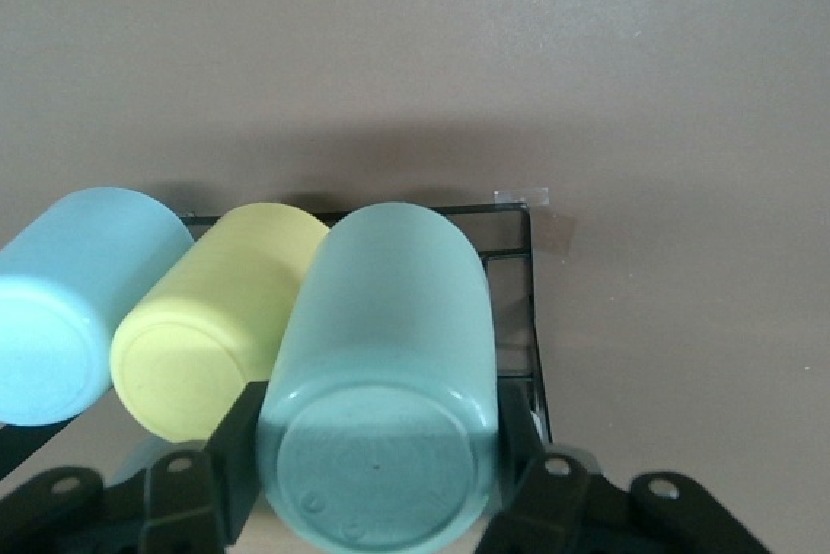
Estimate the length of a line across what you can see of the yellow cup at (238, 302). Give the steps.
True size ≈ 9.6 cm
Edge pixels: (132, 413), (318, 220)
Size in pixels = √((318 - 132)² + (413 - 220)²) = 268 px
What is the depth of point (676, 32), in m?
0.29
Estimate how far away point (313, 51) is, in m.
0.31
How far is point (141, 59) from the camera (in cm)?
32.1
